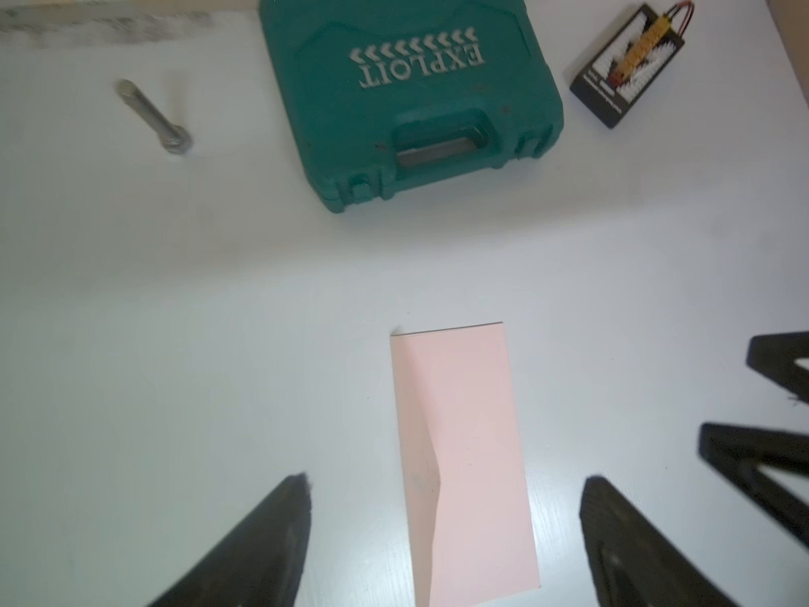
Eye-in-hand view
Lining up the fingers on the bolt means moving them 23.5 centimeters left and 8.9 centimeters up.
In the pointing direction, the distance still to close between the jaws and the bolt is 24.5 centimeters.
